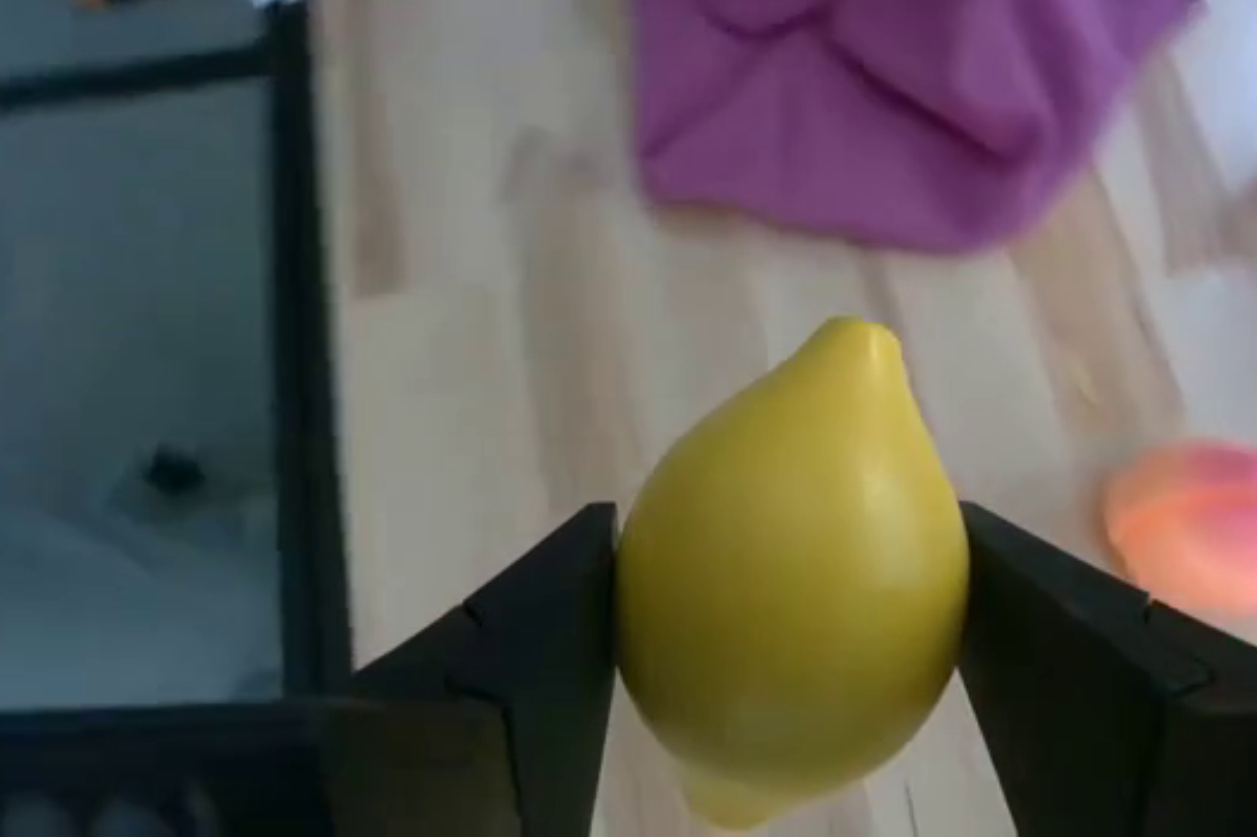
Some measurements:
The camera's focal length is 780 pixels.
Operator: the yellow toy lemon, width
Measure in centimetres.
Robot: 4.4 cm.
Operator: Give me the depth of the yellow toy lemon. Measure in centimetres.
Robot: 8.1 cm.
